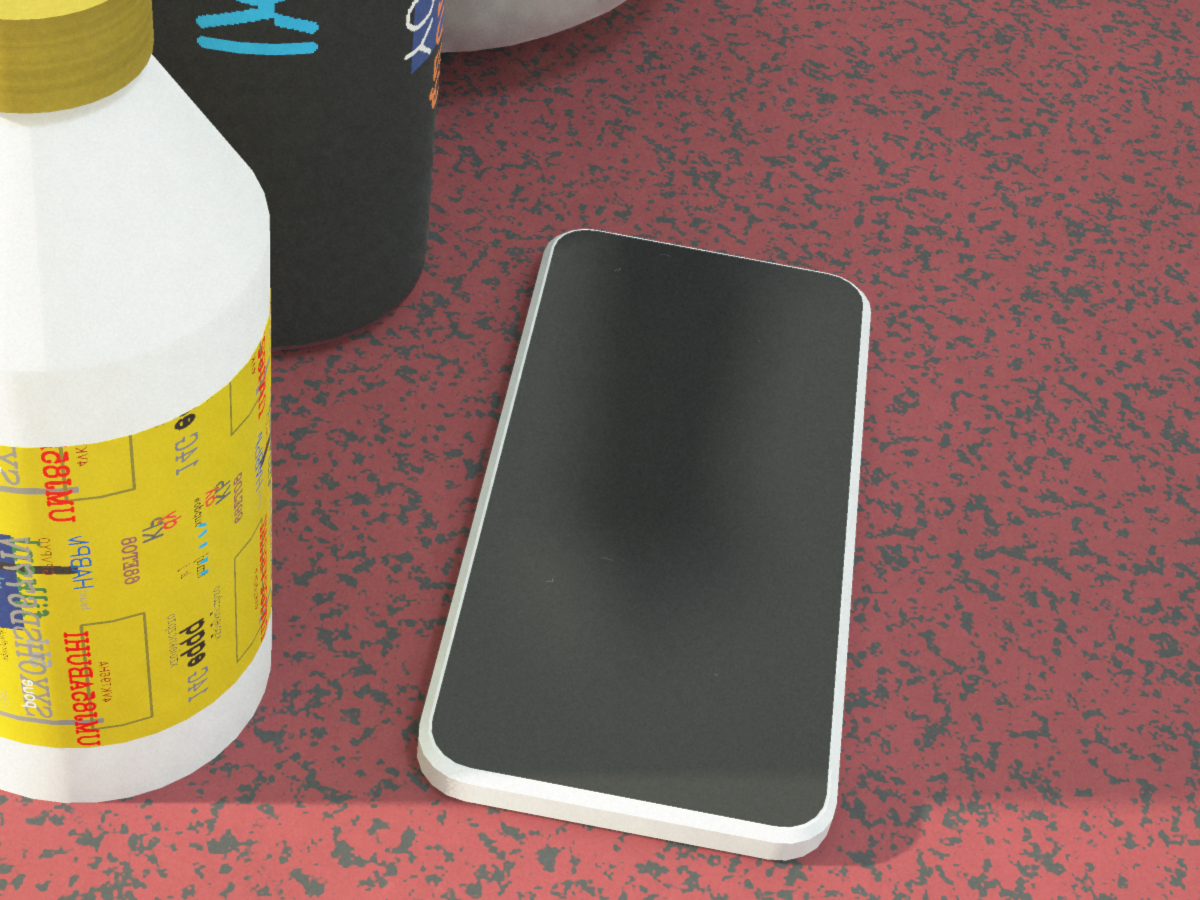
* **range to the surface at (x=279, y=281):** 364 millimetres
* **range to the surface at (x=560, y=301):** 390 millimetres
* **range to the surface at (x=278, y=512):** 353 millimetres
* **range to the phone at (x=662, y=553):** 346 millimetres
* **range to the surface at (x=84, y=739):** 293 millimetres
